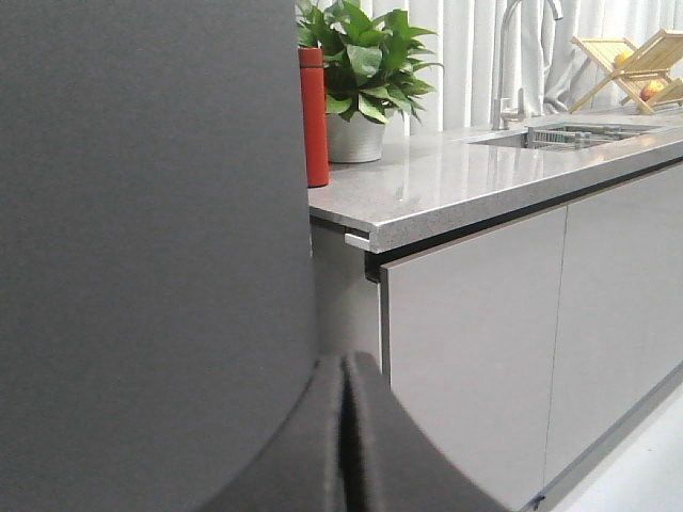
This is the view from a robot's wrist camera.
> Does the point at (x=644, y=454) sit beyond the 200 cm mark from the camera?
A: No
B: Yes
A
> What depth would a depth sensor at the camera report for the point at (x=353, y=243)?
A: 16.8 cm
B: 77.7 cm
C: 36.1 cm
B
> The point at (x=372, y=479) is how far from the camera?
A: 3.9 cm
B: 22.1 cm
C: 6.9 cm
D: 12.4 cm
C
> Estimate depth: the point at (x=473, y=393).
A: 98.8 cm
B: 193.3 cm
A
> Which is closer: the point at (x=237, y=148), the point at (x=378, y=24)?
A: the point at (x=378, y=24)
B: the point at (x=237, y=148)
B
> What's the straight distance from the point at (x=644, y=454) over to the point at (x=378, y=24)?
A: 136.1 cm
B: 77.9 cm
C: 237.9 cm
A
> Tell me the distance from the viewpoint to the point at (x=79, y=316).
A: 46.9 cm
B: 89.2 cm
A
